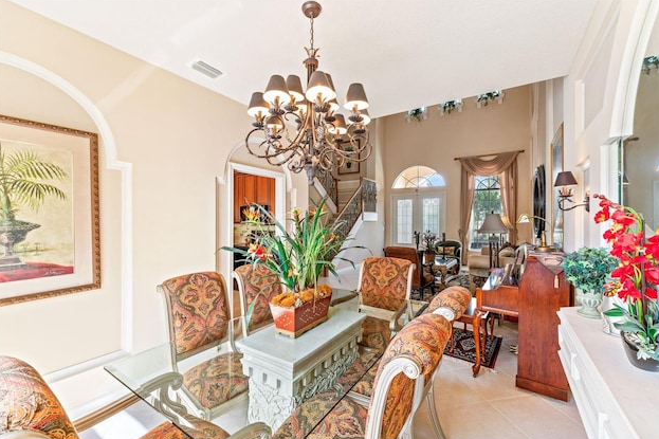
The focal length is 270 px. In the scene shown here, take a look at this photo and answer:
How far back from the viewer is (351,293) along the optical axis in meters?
2.81

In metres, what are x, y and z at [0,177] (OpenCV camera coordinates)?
(-2.10, -0.27, 1.75)

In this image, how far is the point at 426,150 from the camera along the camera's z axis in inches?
325

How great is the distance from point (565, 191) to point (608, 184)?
3.78 feet

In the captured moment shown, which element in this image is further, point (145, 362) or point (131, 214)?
point (131, 214)

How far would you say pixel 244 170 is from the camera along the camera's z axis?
348 centimetres

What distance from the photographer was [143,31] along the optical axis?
6.92 ft

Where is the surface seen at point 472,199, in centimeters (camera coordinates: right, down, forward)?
(408, -57, 766)

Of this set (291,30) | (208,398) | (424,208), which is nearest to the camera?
(208,398)

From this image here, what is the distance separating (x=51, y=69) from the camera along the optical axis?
1.98m

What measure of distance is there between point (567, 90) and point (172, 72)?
154 inches

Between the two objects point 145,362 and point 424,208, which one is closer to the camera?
point 145,362

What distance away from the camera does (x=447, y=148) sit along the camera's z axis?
26.2ft

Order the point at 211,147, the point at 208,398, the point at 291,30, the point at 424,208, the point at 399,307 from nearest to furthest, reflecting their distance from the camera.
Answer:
1. the point at 208,398
2. the point at 291,30
3. the point at 399,307
4. the point at 211,147
5. the point at 424,208

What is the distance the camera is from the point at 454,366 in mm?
2748

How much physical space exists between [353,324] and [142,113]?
2590 mm

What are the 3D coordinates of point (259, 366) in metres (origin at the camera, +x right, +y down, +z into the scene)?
(-0.38, 0.80, 1.47)

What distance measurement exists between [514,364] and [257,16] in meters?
3.89

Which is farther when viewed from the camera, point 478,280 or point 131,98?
point 478,280

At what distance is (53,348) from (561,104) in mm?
5421

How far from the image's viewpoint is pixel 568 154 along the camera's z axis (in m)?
2.70

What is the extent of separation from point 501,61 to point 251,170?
9.68 ft

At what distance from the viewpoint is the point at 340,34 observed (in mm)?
2118
